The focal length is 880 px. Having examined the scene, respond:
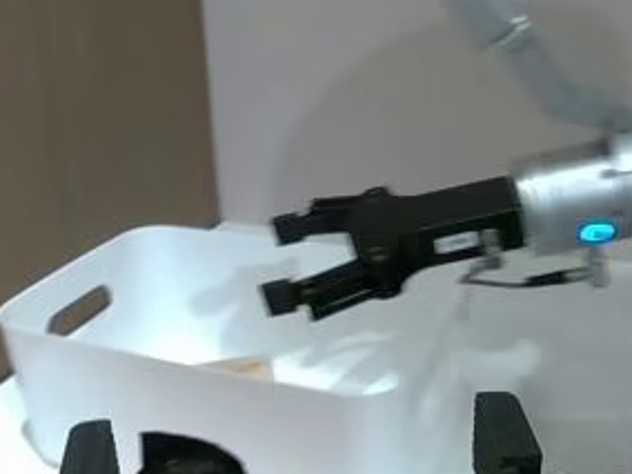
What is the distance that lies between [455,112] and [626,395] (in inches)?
13.05

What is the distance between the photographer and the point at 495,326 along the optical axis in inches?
31.65

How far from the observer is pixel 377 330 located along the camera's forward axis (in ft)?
2.287

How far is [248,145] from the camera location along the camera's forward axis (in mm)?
1007

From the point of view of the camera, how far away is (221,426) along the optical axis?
1.760 ft

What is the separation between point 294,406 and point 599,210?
19.8 cm

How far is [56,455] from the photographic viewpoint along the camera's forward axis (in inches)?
24.03

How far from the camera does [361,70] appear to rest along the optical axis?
92.0 centimetres

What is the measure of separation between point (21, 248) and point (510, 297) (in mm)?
452

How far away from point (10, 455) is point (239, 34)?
1.706ft

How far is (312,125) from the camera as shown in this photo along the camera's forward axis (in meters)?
0.966

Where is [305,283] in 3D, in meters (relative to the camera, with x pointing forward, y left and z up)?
(0.476, 0.006, -0.024)

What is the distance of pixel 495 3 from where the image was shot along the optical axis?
427 mm

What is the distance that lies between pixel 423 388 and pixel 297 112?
487 mm

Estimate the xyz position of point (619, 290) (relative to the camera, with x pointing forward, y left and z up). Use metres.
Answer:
(0.860, -0.287, -0.049)

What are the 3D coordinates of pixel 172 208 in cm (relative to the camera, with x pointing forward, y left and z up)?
(96.0, 15.9, 3.3)

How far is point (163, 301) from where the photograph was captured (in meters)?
0.750

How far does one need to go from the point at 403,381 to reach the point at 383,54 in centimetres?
48.3
